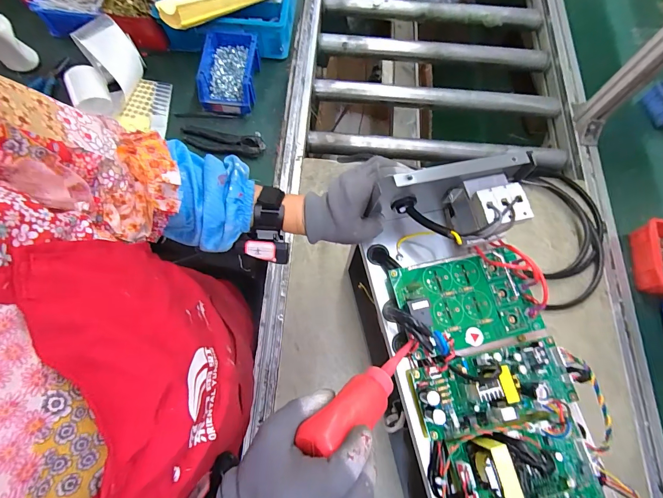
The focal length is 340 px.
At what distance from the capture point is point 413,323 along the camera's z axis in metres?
0.369

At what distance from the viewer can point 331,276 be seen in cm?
63.2

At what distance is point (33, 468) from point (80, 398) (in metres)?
0.034

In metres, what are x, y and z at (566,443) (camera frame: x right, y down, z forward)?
(0.256, 0.212, 0.369)

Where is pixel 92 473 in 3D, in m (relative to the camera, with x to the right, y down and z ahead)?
(-0.135, 0.127, 0.193)

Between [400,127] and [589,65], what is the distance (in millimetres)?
566

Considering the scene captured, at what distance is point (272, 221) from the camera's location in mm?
417

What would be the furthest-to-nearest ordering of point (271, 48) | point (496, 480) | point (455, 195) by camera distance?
1. point (271, 48)
2. point (455, 195)
3. point (496, 480)

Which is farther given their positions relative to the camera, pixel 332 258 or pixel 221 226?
pixel 332 258

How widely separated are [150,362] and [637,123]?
1.039 metres

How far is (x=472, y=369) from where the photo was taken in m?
0.384

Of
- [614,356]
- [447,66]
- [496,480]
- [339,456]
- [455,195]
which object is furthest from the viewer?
[447,66]

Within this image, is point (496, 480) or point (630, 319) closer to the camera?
point (496, 480)

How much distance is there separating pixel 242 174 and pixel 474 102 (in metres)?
0.653

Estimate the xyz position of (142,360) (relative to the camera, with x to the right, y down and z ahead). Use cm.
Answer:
(-12.1, 7.1, 21.7)

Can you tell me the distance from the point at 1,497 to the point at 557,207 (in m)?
0.840

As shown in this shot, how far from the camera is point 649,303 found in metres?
0.630

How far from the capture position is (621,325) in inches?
24.92

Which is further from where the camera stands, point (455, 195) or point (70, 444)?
point (455, 195)

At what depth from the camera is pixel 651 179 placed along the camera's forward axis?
0.720 meters

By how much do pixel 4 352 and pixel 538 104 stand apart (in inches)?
39.69

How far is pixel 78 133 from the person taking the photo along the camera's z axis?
0.850ft

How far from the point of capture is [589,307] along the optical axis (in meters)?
0.630
